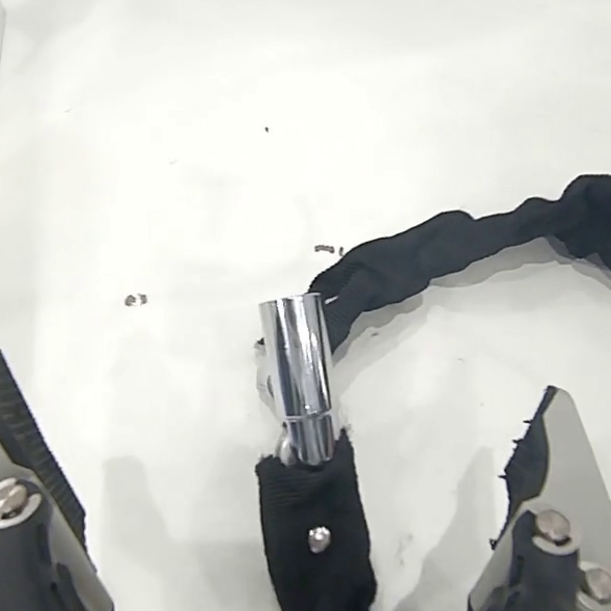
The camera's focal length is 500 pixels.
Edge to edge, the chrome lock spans 1.8 cm.
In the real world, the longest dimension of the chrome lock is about 4.7 cm.
